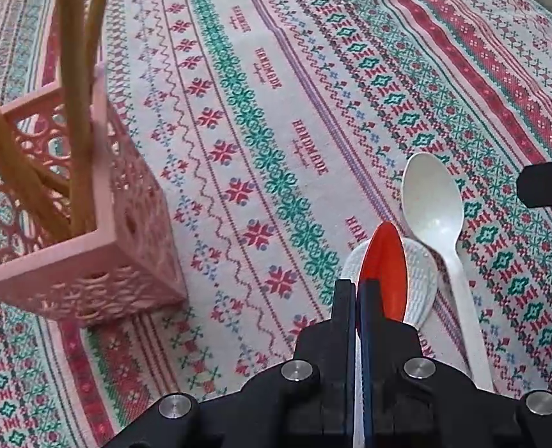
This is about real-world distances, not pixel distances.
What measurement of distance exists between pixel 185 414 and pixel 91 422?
0.516 ft

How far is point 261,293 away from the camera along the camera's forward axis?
204 millimetres

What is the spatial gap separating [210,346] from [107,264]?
0.273 feet

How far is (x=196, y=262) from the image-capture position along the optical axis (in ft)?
0.696

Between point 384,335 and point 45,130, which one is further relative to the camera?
point 45,130

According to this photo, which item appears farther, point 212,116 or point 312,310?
point 212,116

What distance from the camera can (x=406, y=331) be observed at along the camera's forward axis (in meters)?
0.096

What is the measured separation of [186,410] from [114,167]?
0.093 meters

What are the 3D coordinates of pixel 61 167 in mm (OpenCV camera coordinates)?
(-111, -25, 178)

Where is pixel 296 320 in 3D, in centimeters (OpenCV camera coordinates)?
(0.9, 4.9, 19.7)

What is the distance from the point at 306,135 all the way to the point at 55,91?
0.151m

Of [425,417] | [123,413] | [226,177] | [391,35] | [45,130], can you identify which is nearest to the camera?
[425,417]

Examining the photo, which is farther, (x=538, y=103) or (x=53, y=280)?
(x=538, y=103)

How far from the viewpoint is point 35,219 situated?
16.5 cm

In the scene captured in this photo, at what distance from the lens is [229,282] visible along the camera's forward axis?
20.7 centimetres

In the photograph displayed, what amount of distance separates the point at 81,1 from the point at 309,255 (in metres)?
0.164

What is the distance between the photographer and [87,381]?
190mm

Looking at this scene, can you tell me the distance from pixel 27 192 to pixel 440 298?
0.212 meters

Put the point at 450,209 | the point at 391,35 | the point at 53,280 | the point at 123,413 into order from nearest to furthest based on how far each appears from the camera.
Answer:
the point at 53,280, the point at 123,413, the point at 450,209, the point at 391,35

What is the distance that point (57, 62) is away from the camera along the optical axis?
0.969ft

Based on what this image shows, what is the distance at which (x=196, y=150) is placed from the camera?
23.9 cm

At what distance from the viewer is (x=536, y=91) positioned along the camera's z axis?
0.795 feet

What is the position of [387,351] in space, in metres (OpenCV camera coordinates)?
(0.026, 0.032, 0.090)
